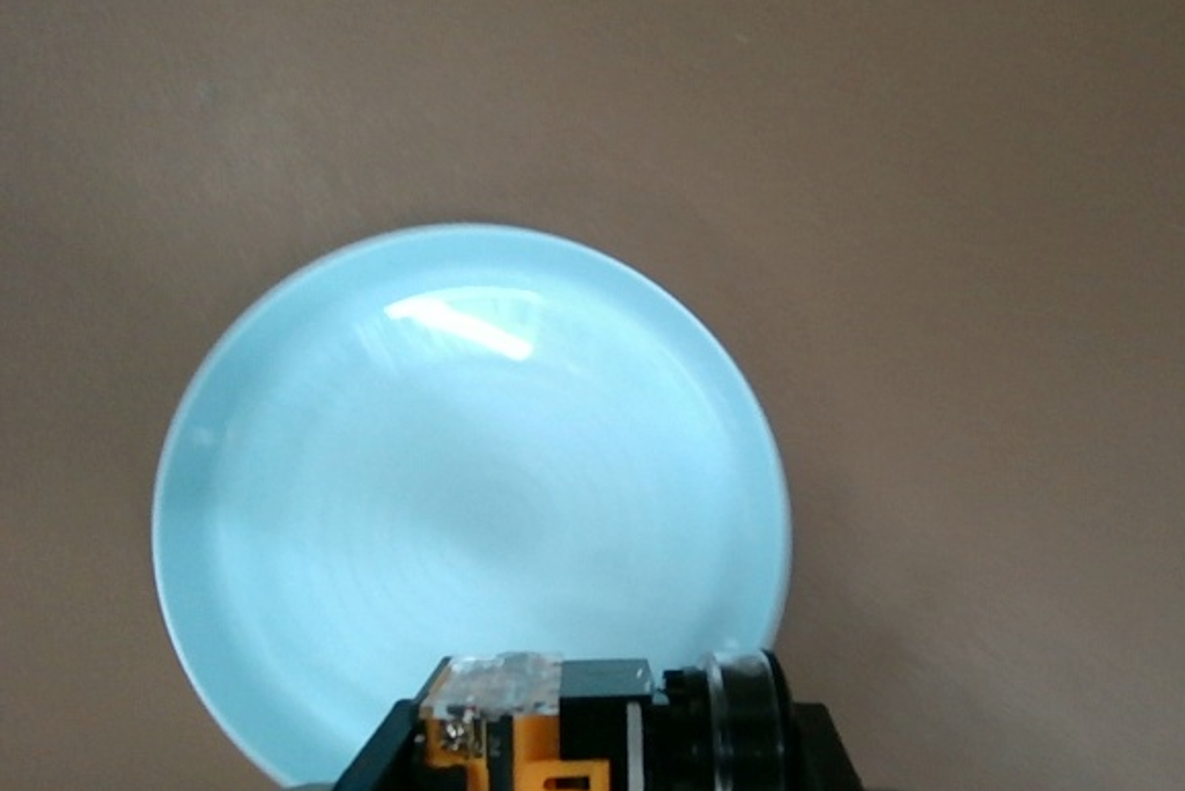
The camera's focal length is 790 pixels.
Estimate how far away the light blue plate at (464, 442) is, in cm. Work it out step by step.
Physical size ≈ 17.8 cm
Opposite edges: (156, 569), (746, 387)
Apparent size = √((746 - 156)² + (569 - 387)²) = 617 px
Distance from the camera = focal length · physical size / apparent size = 790 · 17.8 / 617 = 22.8 cm
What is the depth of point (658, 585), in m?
0.25
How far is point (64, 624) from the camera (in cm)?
23.8
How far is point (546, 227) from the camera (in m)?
0.25
